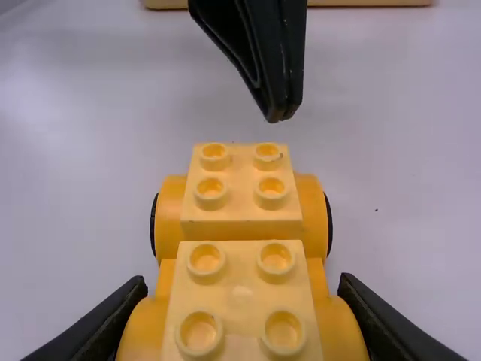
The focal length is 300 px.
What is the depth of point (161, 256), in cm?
9.6
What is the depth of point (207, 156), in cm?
9.6
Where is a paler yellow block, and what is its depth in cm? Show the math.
Pixel: (241, 304)
Edges: (170, 300), (312, 300)
Span in the image = 312 − 170 = 142 px
Actual span ≈ 3.2 cm
Depth = focal length × actual span ÷ span in the image = 300 × 3.2 ÷ 142 = 6.8 cm
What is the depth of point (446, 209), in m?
0.136
